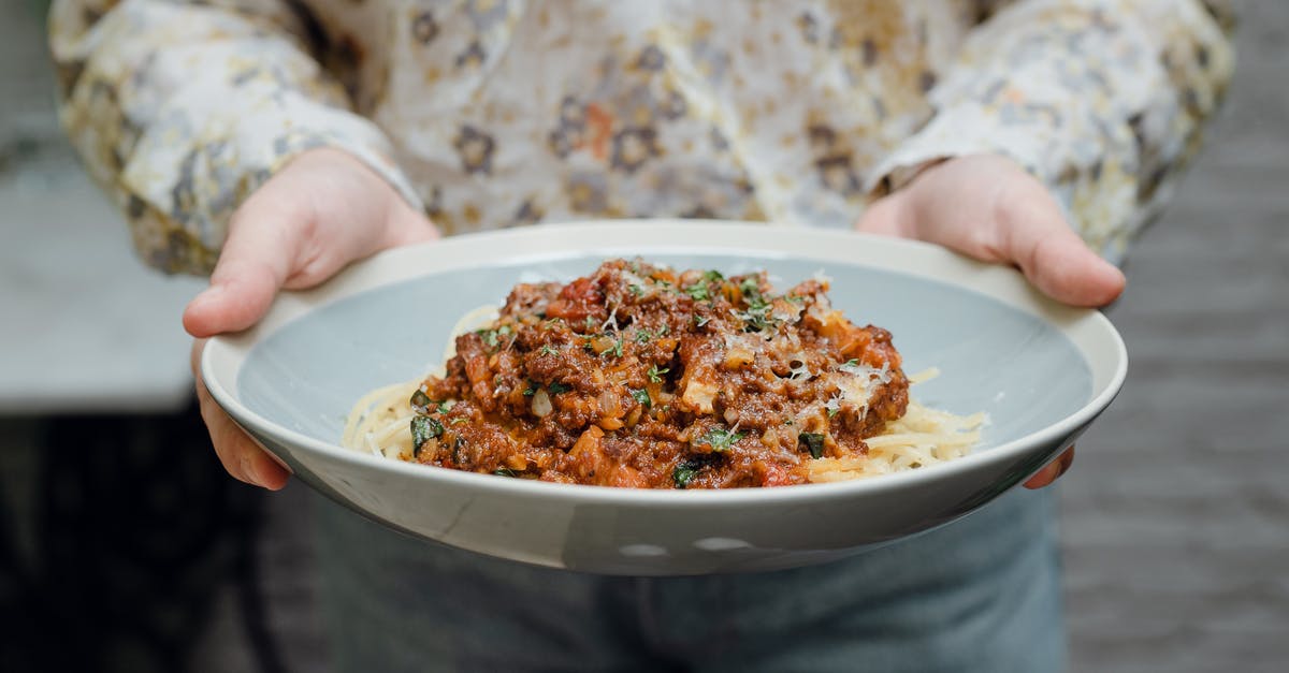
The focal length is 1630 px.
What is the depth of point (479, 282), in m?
0.596
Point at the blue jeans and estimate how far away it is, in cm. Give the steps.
Location: (703, 617)
Edge pixels: (327, 613), (1058, 602)
Span in the image = √((1058 − 327)² + (613 − 602)²) = 731 px
Actual span ≈ 29.3 cm
Distance = focal length × actual span / span in the image = 1630 × 29.3 / 731 = 65.3 cm
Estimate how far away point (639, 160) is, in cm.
65.5
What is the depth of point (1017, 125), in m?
0.636
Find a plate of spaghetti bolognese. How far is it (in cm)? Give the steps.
Location: (665, 389)
Edge pixels: (214, 395), (1116, 389)
Span in the image = √((1116 − 214)² + (395 − 389)²) = 902 px
Actual span ≈ 28.3 cm
Distance = focal length × actual span / span in the image = 1630 × 28.3 / 902 = 51.1 cm
